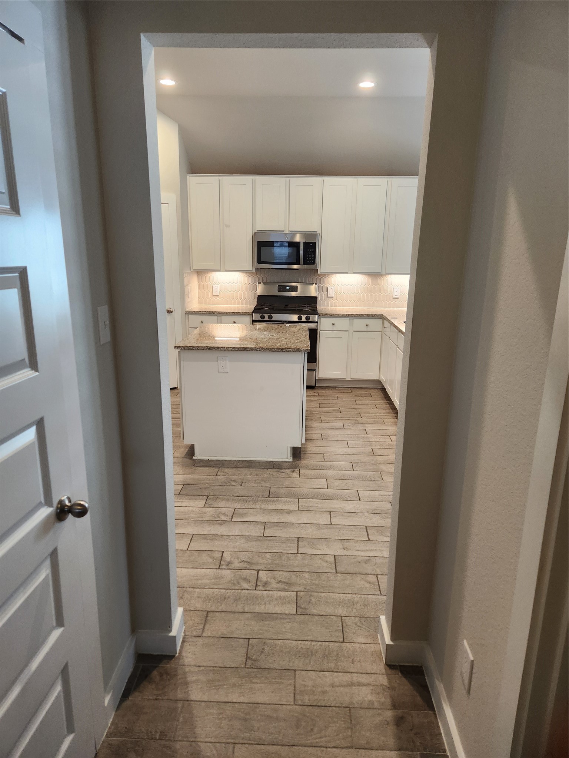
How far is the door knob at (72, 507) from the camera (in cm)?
141.2
